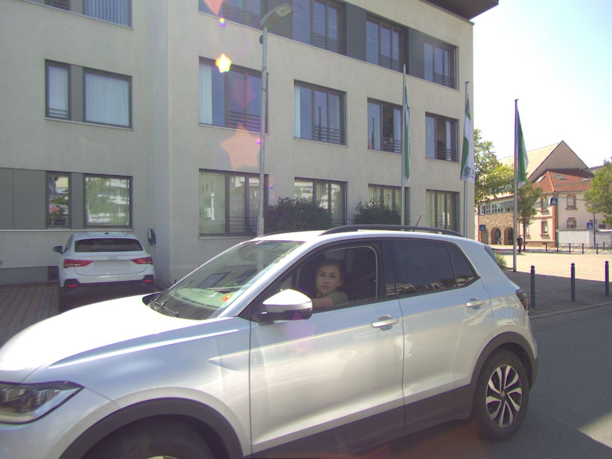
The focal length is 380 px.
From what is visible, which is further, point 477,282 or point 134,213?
point 134,213

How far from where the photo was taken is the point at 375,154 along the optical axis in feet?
49.5

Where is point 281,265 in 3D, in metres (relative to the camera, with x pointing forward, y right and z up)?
(2.23, -0.15, -0.21)

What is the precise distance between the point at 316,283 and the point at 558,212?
196 feet

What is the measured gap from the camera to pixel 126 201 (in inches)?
491

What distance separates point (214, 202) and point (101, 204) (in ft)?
13.0

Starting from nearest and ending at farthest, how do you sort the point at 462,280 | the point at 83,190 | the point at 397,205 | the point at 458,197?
the point at 462,280
the point at 83,190
the point at 397,205
the point at 458,197

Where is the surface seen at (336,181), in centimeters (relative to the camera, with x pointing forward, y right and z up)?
(1466, 116, 176)

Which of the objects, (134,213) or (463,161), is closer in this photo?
(134,213)

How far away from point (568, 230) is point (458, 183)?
40.8 m

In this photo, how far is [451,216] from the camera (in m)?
18.2

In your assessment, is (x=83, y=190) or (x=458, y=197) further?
(x=458, y=197)

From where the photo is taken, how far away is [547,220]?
53.1 meters

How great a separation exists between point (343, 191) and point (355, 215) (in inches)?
65.6

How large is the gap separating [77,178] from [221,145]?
4697 mm

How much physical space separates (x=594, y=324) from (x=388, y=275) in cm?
613

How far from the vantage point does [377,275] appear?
2778 millimetres

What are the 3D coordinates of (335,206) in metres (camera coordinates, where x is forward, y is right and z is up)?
(14.67, 1.13, 0.86)

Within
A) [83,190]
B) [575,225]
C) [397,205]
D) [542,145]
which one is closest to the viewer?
[83,190]

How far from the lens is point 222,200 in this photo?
11.8m

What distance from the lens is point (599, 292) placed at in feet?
33.2

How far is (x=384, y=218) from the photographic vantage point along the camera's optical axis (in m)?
12.7

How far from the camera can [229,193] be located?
12102 millimetres
